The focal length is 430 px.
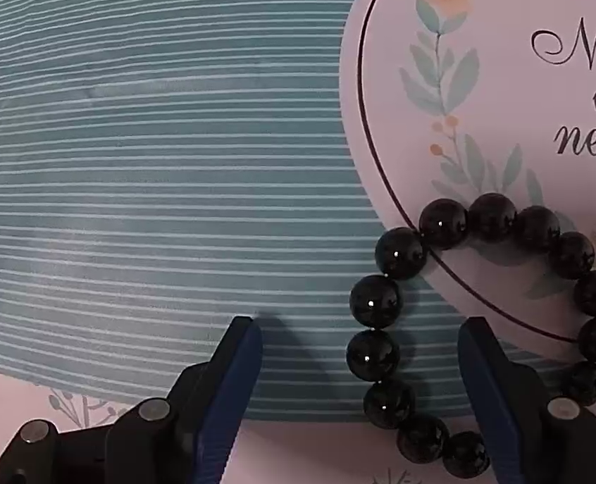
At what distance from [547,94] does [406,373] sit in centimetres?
11.3

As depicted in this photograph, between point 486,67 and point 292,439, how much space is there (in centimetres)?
14.5

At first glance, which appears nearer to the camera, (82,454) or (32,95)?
(82,454)

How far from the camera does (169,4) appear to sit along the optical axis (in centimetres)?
15.3

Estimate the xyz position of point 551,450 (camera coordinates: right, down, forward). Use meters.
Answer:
(0.044, 0.039, 0.062)

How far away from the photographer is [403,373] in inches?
5.00

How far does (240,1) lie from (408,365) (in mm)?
146

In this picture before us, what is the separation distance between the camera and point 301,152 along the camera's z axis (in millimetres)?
139

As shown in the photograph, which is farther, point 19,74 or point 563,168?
point 19,74

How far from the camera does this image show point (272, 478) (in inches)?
4.97

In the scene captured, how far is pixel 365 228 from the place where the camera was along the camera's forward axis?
134mm

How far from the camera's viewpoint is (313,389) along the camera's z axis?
0.129m

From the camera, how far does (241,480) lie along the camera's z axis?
0.417 ft

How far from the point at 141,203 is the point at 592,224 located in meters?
0.158

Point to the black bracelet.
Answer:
(571, 255)

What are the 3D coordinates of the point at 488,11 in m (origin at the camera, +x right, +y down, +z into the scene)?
(0.073, -0.091, 0.140)

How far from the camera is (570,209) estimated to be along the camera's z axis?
12.8cm

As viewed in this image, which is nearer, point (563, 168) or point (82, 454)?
point (82, 454)
